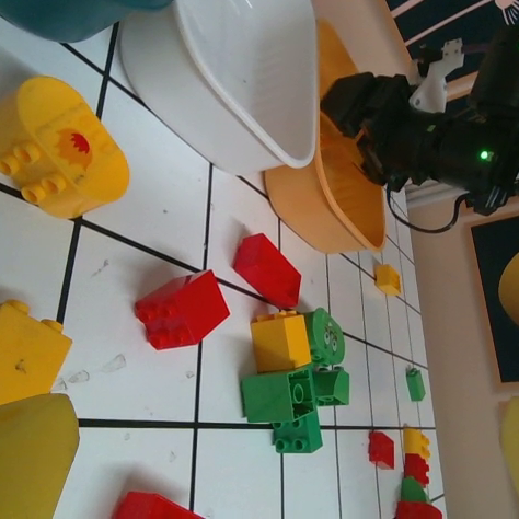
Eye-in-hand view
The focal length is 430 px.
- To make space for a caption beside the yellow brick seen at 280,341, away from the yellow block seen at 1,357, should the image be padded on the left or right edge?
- Right
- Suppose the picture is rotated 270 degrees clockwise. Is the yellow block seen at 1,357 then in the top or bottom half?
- Bottom
